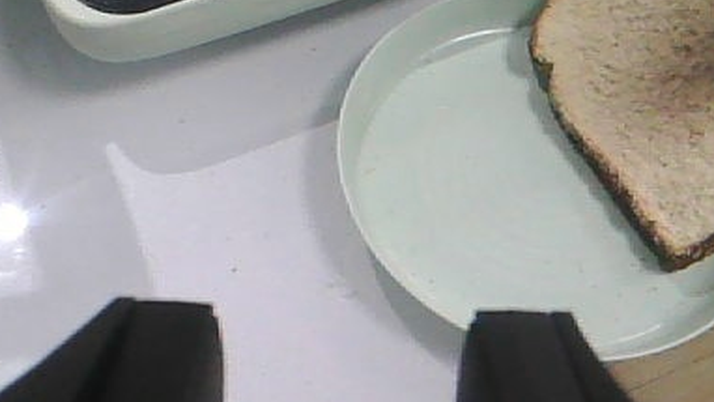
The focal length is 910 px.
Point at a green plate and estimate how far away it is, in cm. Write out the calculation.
Pixel: (481, 208)
Edges: (382, 39), (669, 346)
Size in pixels = sqrt((669 - 382)**2 + (346 - 39)**2) = 420 px
Physical size ~ 17.7 cm
Depth = focal length * physical size / size in pixels = 910 * 17.7 / 420 = 38.4 cm
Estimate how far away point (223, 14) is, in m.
0.39
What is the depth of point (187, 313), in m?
0.11
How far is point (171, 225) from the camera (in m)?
0.39
